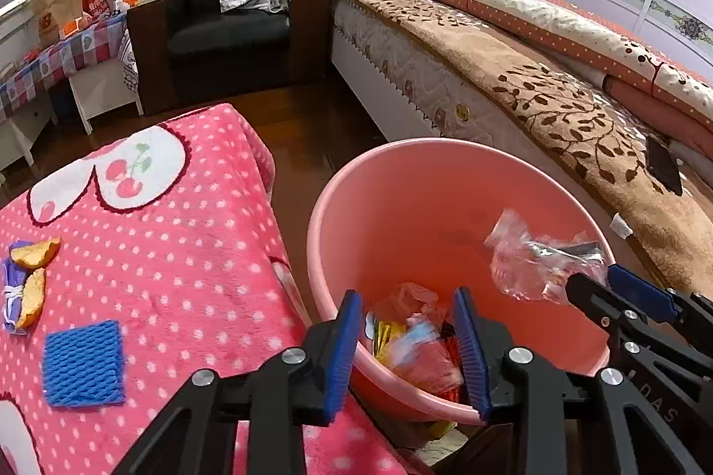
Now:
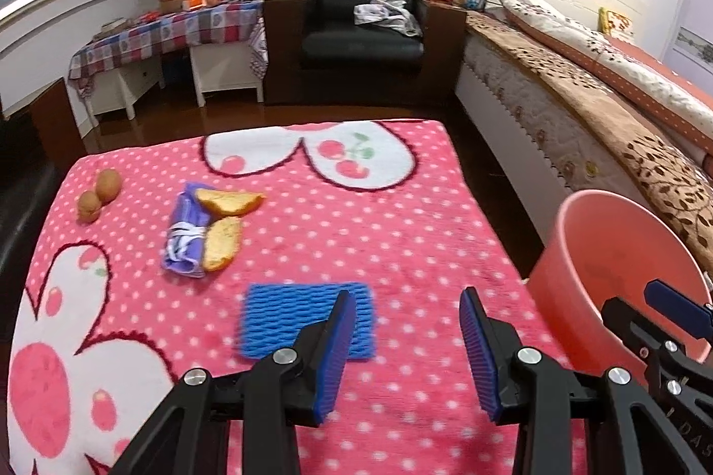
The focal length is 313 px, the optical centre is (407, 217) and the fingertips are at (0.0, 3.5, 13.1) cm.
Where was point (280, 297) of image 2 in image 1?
[60, 345]
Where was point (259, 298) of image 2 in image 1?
[51, 348]
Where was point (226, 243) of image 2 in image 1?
[37, 296]
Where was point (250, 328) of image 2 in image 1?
[46, 378]
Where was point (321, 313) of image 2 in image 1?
[82, 357]
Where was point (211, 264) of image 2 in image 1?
[24, 321]
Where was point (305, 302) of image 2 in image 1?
[73, 348]
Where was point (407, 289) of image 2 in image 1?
[153, 320]
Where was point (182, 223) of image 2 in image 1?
[6, 287]
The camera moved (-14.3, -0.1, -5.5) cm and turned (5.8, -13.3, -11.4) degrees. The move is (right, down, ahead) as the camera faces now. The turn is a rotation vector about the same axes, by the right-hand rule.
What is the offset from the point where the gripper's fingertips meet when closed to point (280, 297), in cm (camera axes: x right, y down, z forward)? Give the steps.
Same point in image 1: (60, 345)
Lens distortion: too large to triangulate
Depth ≈ 19.9 cm
Right of the camera ≈ -8.8 cm
Down from the camera ≈ 5.6 cm
Offset = (right, down, depth) - fingertips = (-8.8, 5.6, 19.9) - (0.0, 3.5, 13.1) = (-8.8, 2.1, 6.8) cm
Would closing now pinch that exact spot? no
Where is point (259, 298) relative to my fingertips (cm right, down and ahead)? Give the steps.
Same point in image 1: (51, 348)
Lens distortion: too large to triangulate
Depth ≈ 19.5 cm
Right of the camera ≈ -10.2 cm
Down from the camera ≈ 5.6 cm
Offset = (right, down, depth) - fingertips = (-10.2, 5.6, 19.5) - (0.0, 3.5, 13.1) = (-10.2, 2.1, 6.4) cm
Would closing now pinch that exact spot? no
